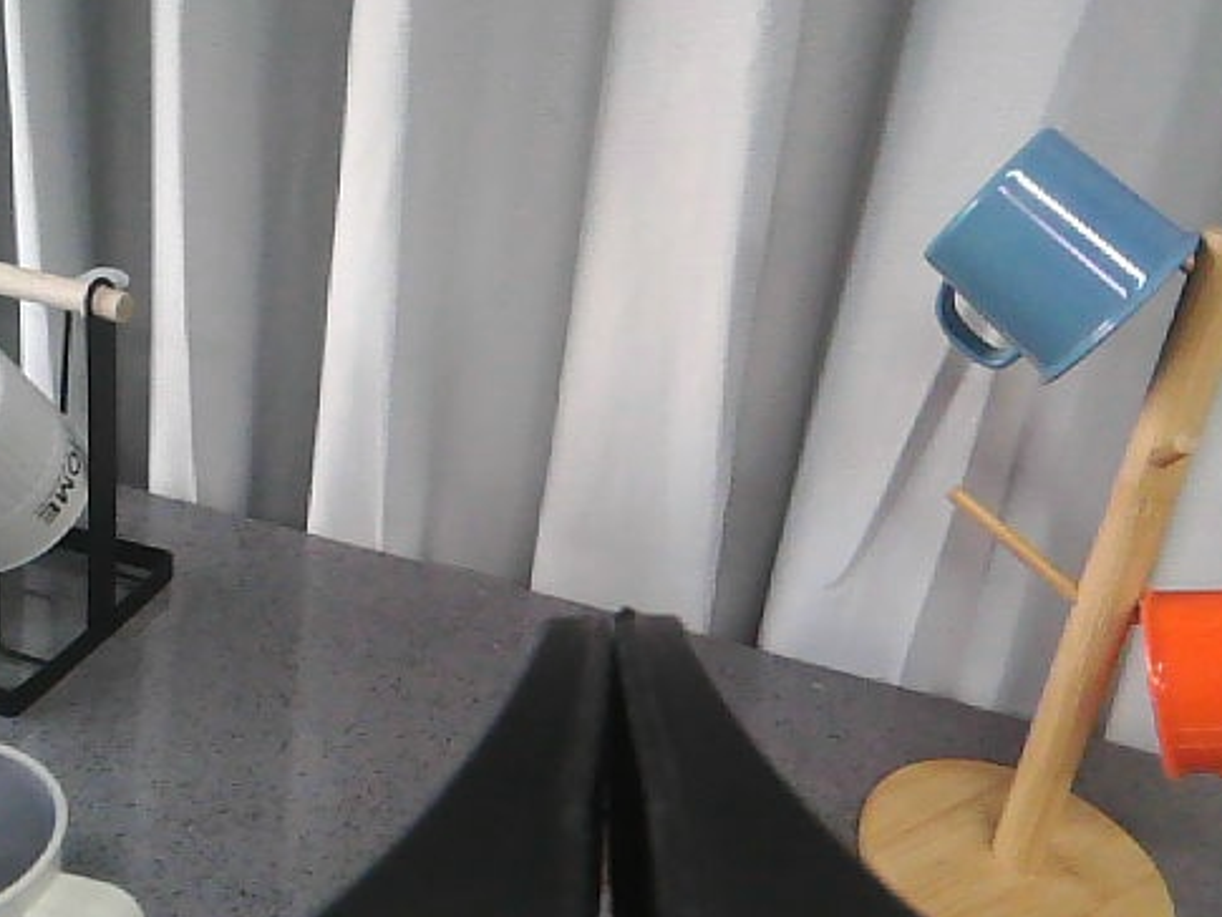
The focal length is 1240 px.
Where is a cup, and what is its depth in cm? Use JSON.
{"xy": [1054, 253], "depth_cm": 42.8}
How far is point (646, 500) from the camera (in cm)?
66.9
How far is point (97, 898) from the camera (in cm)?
35.1
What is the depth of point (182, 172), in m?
0.657
